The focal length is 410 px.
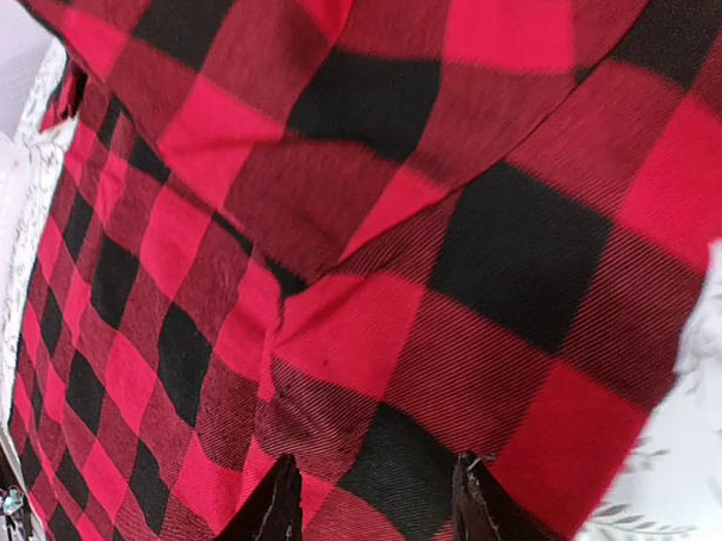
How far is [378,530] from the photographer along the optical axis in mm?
116

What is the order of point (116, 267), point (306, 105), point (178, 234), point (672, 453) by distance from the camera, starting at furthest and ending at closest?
1. point (116, 267)
2. point (178, 234)
3. point (306, 105)
4. point (672, 453)

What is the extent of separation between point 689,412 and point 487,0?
0.141 meters

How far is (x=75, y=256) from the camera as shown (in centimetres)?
22.2

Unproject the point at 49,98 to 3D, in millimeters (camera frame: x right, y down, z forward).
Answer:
(-296, -160, 282)

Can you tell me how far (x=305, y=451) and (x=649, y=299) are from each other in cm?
11.4

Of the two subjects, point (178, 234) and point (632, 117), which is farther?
point (178, 234)

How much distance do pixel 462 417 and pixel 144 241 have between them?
16.6 cm

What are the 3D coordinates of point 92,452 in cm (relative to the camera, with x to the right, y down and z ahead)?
(-16.9, 11.5, 20.0)

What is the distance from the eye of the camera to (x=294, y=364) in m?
0.126

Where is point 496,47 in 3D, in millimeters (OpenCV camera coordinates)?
(40, -67, 105)

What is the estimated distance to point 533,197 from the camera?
3.85 inches

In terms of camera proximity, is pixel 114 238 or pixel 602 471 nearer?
pixel 602 471

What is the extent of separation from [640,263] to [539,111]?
0.050 meters

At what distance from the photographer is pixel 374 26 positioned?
12.3 cm

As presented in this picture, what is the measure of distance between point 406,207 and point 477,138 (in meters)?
0.028

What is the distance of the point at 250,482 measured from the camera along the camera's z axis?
0.452 feet

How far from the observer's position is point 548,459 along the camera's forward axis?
93mm

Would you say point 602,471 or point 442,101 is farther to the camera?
point 442,101

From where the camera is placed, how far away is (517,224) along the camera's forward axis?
99 mm

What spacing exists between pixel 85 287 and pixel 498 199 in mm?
235

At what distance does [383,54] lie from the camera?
12.1cm

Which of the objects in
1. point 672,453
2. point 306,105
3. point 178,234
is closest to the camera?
point 672,453
